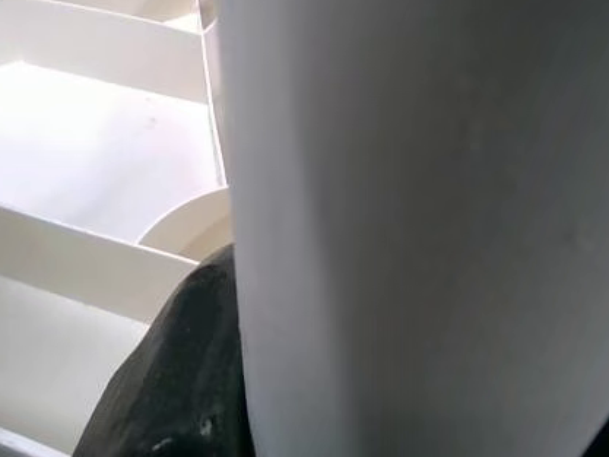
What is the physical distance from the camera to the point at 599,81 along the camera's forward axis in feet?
0.151

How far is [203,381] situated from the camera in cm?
6.1

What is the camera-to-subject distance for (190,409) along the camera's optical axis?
0.059 m

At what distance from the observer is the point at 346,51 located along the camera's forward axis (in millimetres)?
50

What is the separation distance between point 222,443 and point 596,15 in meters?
0.051

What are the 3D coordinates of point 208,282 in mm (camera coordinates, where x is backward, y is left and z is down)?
(-69, 11, 6)

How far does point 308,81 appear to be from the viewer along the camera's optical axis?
5.4cm

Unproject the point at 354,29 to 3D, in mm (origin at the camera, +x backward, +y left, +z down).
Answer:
(-49, -4, -17)

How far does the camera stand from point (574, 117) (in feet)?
0.156

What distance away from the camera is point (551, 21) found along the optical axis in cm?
4.5

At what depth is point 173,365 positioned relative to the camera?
0.062 metres

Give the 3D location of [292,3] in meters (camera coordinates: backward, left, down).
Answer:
(-0.051, 0.001, -0.020)

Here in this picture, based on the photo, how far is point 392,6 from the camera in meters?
0.047
